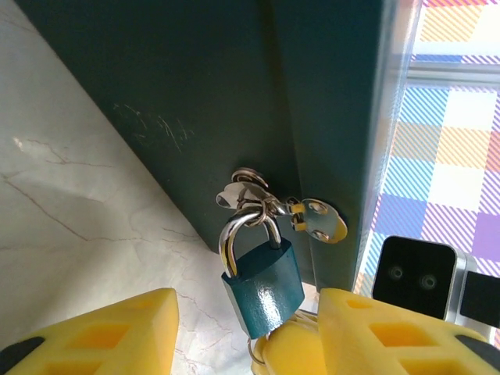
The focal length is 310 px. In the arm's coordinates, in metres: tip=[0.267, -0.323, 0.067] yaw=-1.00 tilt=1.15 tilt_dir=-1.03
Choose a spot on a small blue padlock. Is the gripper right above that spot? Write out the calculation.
Small blue padlock: at (263, 283)
Where the gripper would land: (246, 303)
Offset right in the image ≈ 0.006 m
Offset up in the image ≈ 0.003 m
Image right, in the arm's axes = (cos(yaw), sin(yaw)) = (cos(-1.00), sin(-1.00)) = (0.540, -0.841)
Image up, in the arm's axes = (-sin(yaw), cos(yaw)) = (0.841, 0.540)
Move = offset right × image right + offset up × image up = 0.006 × (0.540, -0.841) + 0.003 × (0.841, 0.540) = (0.006, -0.003) m
Goal = tip + move = (0.267, -0.323) + (0.006, -0.003) = (0.273, -0.326) m
Length of the move = √(0.006² + (-0.003)²) = 0.007 m
Lined up (within 0.02 m)? 0.007 < 0.02, so yes
